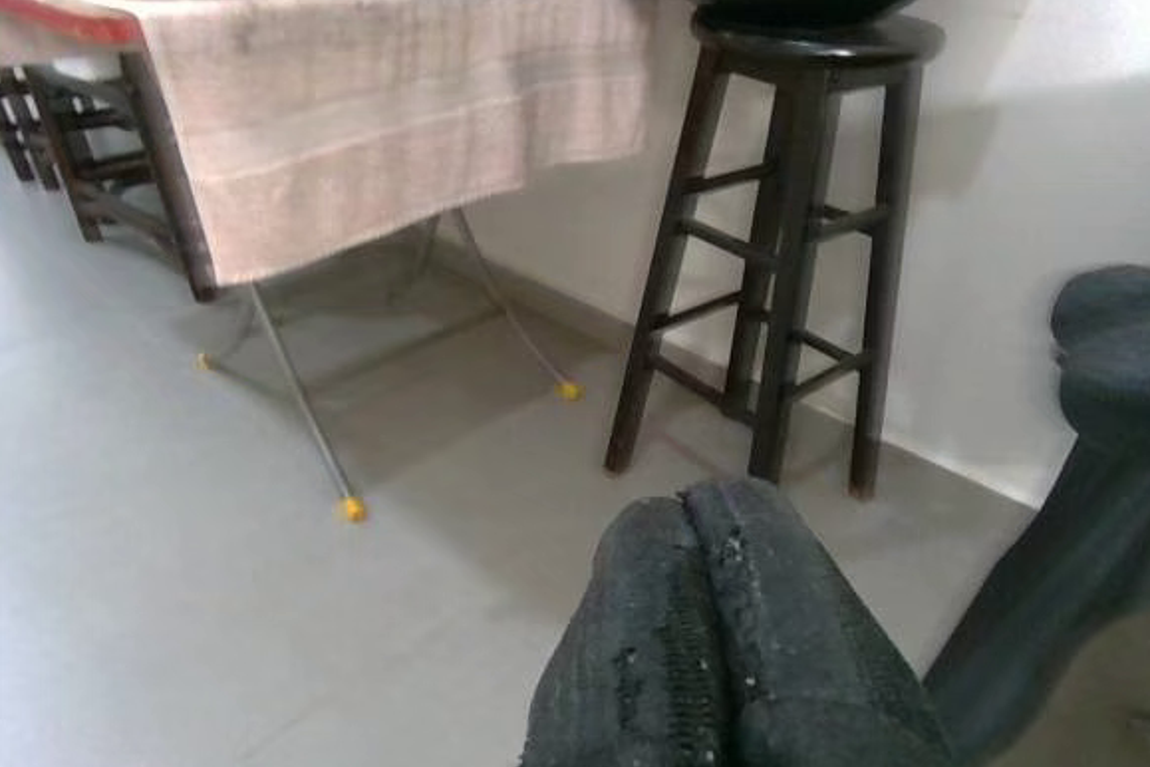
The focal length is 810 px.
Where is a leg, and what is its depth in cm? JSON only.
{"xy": [710, 76], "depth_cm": 87.0}
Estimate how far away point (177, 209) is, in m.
0.733
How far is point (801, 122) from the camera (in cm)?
83.0
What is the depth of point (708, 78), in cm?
87.2
